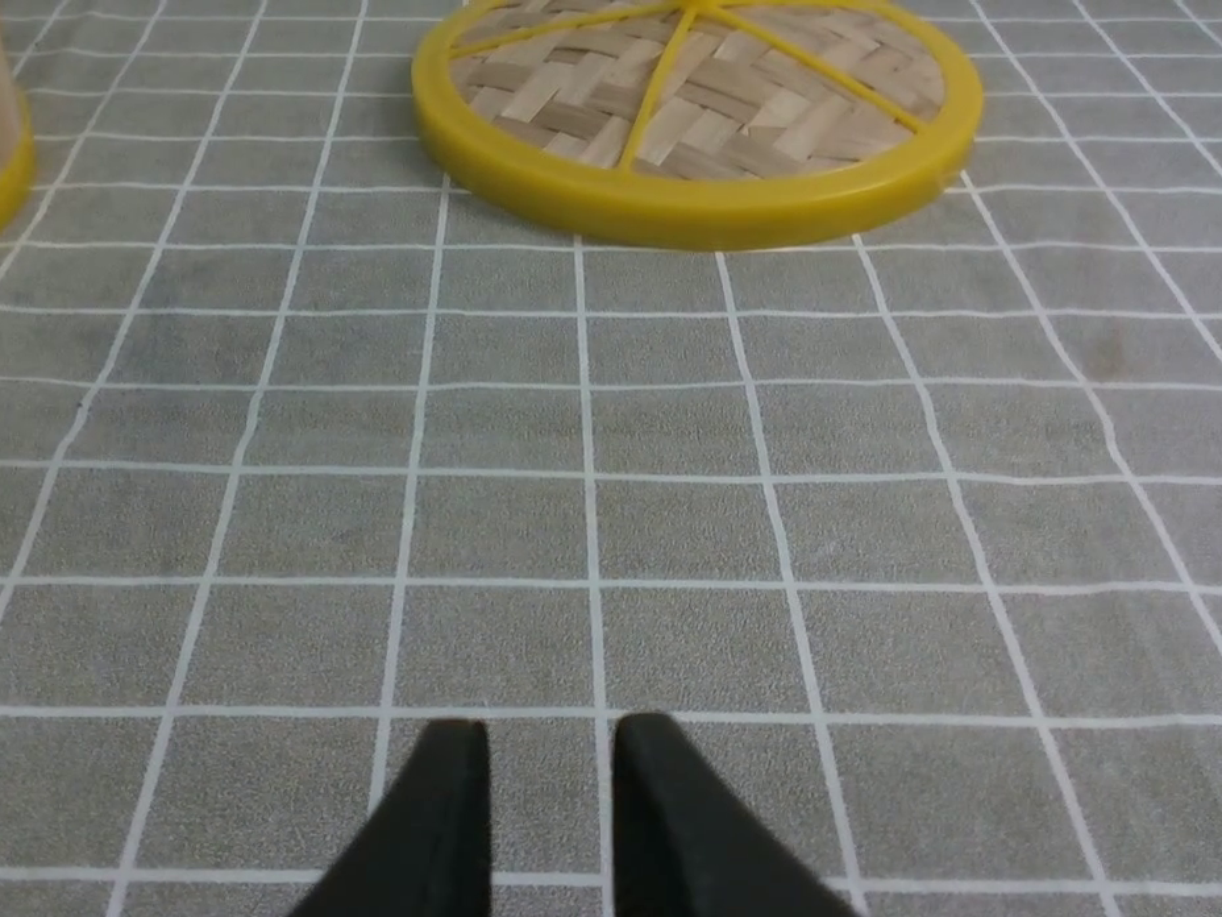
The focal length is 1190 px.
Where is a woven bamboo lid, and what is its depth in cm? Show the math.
Location: (798, 87)
Edges: (457, 90), (944, 90)
Span in pixels = 944 - 457 = 487 px
Physical span ≈ 18.7 cm
Depth = focal length * physical span / span in pixels = 1190 * 18.7 / 487 = 45.7 cm
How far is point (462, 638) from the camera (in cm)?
28.7
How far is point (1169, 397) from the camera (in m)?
0.35
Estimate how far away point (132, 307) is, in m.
0.39
